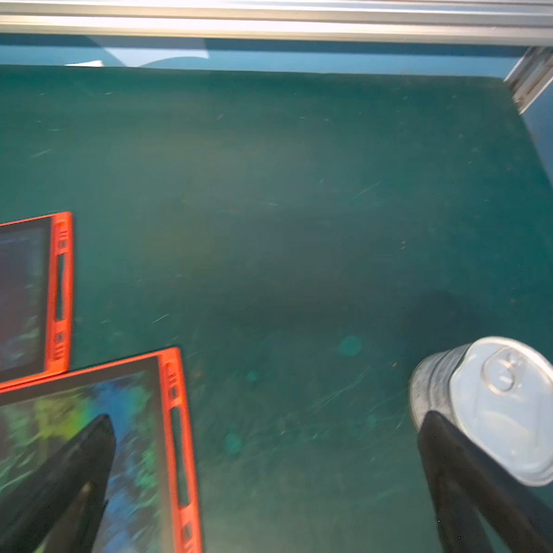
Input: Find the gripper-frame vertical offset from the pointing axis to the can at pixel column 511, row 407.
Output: 7.8 centimeters down
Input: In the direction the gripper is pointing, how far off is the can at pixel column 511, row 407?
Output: 7.5 centimeters
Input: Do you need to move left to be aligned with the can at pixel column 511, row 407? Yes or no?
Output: No
